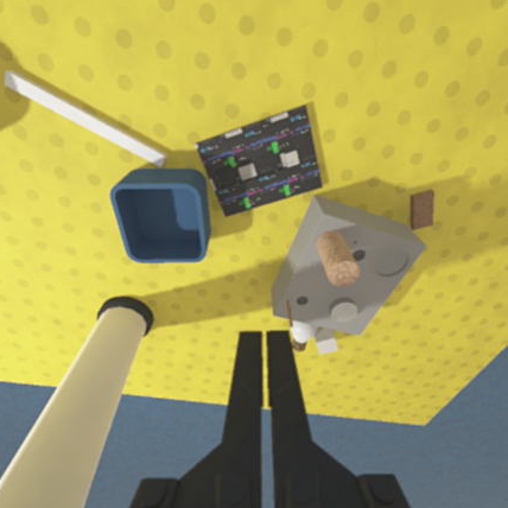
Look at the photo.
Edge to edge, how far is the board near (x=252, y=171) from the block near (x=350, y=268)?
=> About 1 cm
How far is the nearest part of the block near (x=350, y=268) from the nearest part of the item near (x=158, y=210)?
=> About 12 cm
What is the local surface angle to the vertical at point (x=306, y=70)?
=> About 90 degrees
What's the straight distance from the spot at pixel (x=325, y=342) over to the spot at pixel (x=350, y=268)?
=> About 25 cm
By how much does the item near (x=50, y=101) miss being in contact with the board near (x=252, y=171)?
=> About 4 cm
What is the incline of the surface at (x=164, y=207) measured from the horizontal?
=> About 0 degrees
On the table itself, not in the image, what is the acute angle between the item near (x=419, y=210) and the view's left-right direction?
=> About 73 degrees
